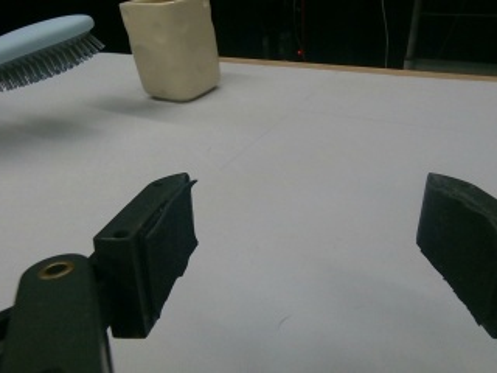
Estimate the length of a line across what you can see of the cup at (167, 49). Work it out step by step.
Physical size ≈ 9.7 cm
Opposite edges: (132, 55), (215, 41)
Apparent size = sqrt((215 - 132)^2 + (55 - 41)^2) = 84 px
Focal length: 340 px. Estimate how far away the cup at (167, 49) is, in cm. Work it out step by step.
Depth = focal length * physical size / apparent size = 340 * 9.7 / 84 = 39.3 cm
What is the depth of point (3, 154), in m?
0.317
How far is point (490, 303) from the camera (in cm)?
7.3
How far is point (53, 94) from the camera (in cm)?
46.9
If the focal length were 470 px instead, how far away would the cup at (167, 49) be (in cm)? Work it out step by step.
Depth = focal length * physical size / apparent size = 470 * 9.7 / 84 = 54.3 cm
